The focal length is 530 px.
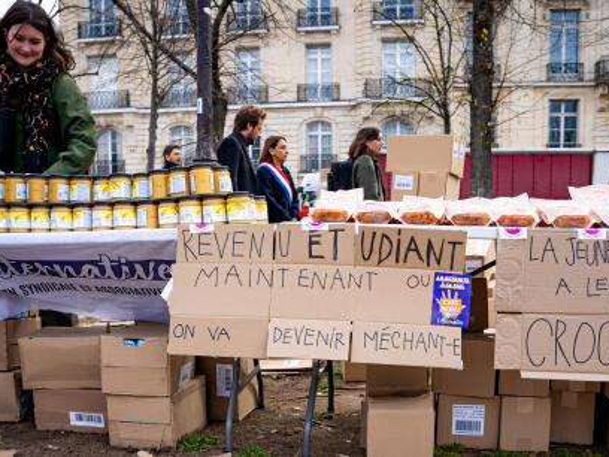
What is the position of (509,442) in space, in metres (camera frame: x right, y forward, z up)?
(0.99, 2.55, -1.03)

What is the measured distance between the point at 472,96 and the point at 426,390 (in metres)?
5.57

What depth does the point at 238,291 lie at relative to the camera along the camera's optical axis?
2.36m

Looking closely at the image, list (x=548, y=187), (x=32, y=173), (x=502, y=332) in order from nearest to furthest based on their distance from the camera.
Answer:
(x=502, y=332)
(x=32, y=173)
(x=548, y=187)

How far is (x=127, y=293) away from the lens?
2.87 m

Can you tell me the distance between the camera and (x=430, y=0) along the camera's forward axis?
368 inches

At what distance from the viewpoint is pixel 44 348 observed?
2705 mm

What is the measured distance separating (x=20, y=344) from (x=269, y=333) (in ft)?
4.54

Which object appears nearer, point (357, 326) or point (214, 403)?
point (357, 326)

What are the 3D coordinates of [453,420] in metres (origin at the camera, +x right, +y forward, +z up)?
(0.73, 2.59, -0.94)

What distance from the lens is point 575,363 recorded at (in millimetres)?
2199

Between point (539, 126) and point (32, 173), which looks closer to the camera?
point (32, 173)

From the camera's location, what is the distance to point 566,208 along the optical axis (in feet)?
7.99

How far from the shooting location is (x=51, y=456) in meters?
2.52

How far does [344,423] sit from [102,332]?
56.4 inches

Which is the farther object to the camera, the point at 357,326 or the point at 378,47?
the point at 378,47

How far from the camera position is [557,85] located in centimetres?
2052

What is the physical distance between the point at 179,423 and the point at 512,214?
1882mm

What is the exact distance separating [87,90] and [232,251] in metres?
23.6

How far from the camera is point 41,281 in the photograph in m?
2.85

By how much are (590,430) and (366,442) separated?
3.70ft

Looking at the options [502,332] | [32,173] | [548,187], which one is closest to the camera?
[502,332]

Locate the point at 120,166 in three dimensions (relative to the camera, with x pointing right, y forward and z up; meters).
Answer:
(-7.99, 22.80, 2.68)
